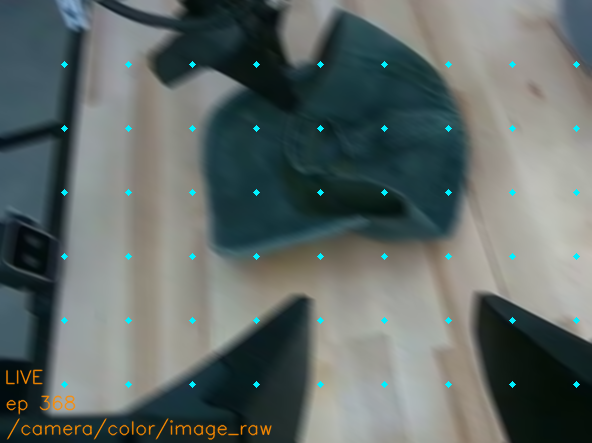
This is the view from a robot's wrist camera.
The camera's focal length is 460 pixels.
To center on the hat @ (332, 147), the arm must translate left.
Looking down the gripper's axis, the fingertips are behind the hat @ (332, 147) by two hundred ninety-six millimetres.
